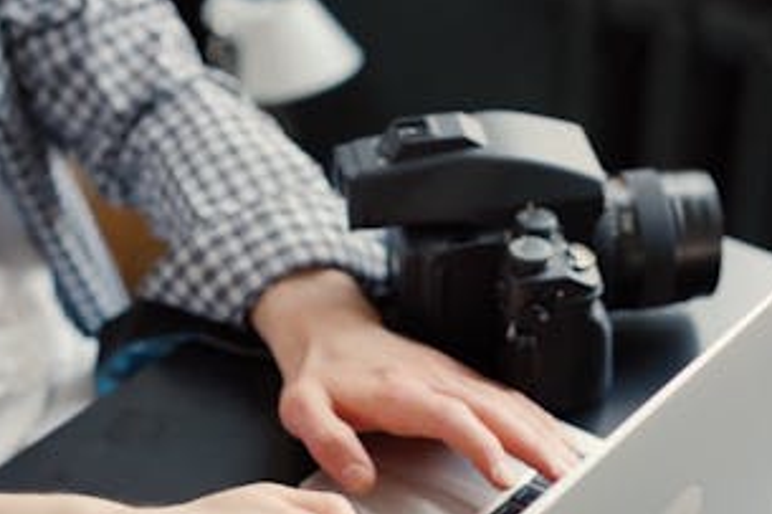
The camera lens appears at a camera distance of 118.5 cm.
The real-world width of the camera lens is close to 7.4 cm.
The dslr camera has a width of 12.4 cm.
